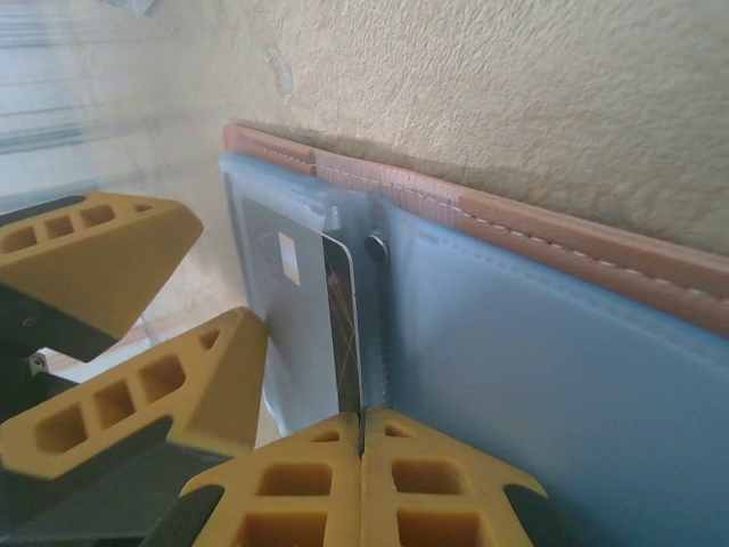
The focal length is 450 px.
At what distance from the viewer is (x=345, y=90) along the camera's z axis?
89mm

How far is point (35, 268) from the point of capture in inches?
5.55

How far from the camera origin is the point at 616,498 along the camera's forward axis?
0.06 meters

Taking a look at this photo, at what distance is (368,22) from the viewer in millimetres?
77

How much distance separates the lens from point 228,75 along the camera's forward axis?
0.433 feet

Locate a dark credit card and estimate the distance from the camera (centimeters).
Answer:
(343, 331), 9.9 centimeters

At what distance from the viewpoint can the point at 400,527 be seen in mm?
58

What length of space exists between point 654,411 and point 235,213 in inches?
4.59

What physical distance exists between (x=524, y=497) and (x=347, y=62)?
0.258 feet

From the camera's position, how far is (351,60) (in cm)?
8.4

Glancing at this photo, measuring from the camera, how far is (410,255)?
8.2 cm

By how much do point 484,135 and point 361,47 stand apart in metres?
0.03

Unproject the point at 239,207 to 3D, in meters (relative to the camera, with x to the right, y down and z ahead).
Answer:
(-0.036, -0.019, 0.132)

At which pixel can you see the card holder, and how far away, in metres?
(547,234), 0.062 metres

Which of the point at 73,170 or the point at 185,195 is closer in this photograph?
the point at 185,195

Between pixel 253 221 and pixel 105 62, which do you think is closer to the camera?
pixel 253 221

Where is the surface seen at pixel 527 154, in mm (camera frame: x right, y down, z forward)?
(22, -16, 60)

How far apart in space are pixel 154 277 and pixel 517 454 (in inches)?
5.71

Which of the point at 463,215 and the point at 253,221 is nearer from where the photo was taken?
the point at 463,215
